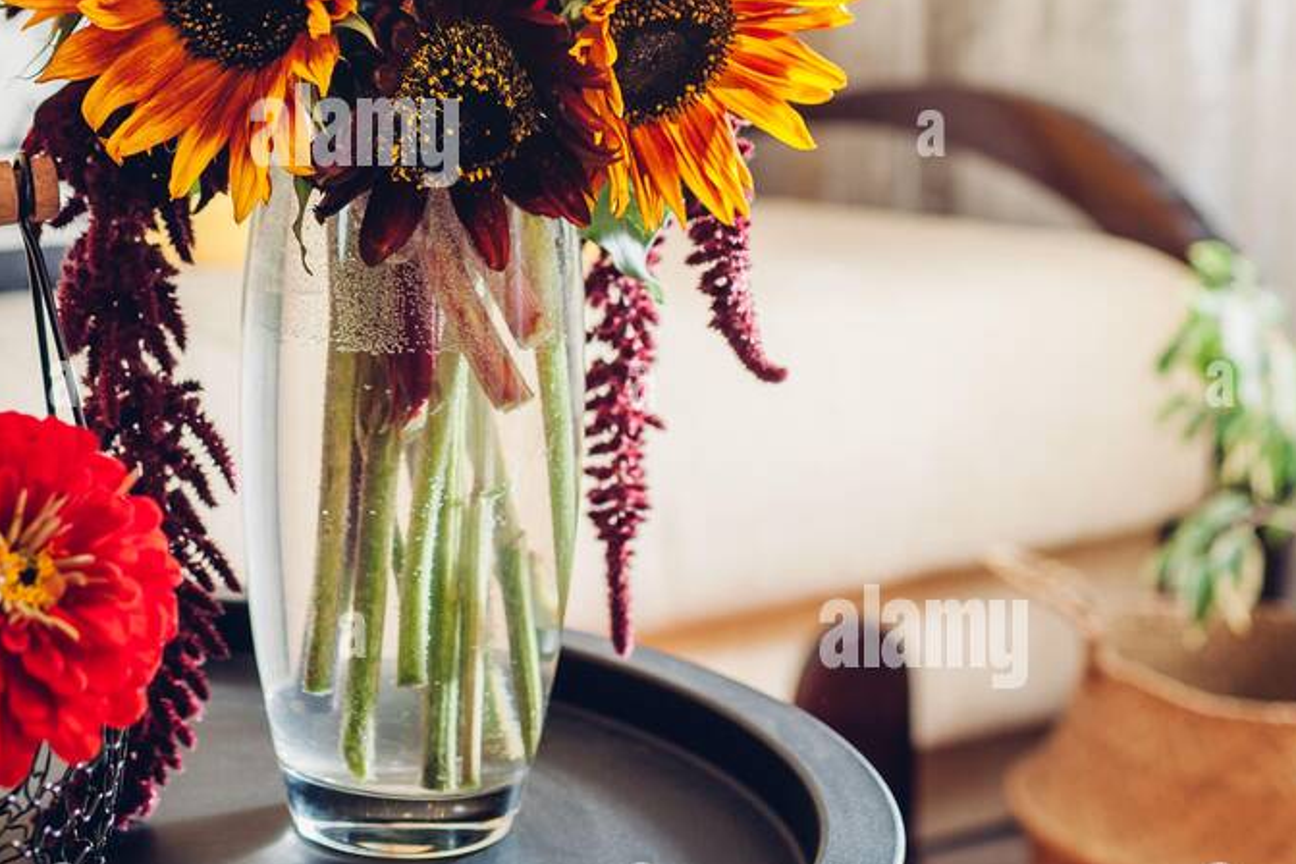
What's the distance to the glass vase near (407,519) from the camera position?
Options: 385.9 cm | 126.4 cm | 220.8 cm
126.4 cm
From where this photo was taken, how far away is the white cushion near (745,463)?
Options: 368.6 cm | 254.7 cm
254.7 cm
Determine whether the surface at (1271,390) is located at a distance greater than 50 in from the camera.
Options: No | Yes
Yes
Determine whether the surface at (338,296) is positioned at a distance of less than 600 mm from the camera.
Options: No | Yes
No
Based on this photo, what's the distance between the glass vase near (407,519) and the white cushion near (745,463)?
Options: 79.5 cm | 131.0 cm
131.0 cm
